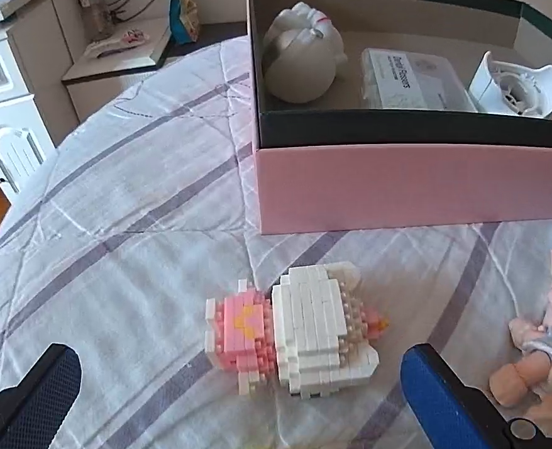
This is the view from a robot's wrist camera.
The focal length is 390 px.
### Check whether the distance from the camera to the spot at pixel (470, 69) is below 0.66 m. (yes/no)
Yes.

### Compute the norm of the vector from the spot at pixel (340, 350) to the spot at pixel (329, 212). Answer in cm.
Approximately 7 cm.

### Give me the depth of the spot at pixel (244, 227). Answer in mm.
It's roughly 169 mm from the lens.

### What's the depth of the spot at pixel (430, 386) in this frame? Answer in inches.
Looks like 3 in.

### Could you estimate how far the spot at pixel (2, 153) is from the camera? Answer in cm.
93 cm from the camera.

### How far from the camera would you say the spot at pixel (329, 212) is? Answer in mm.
It's about 160 mm away.

